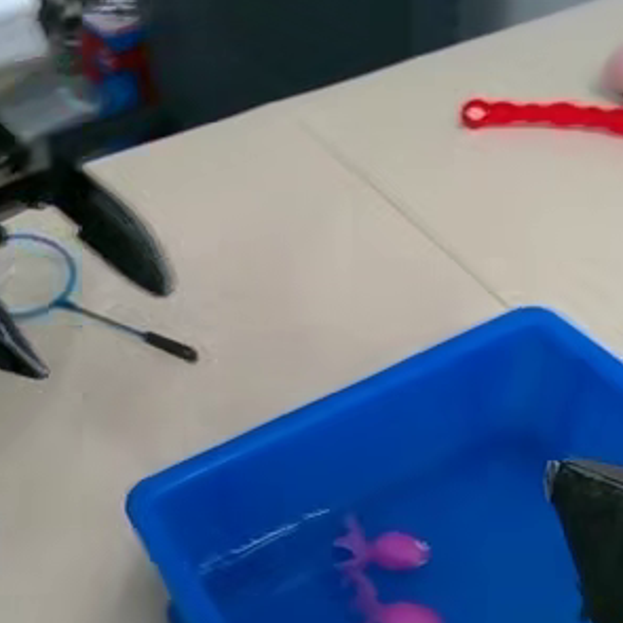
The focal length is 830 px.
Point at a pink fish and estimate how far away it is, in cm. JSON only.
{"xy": [393, 552], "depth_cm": 33.4}
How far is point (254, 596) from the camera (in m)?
0.332
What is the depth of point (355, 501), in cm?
35.4
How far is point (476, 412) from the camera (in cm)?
35.0
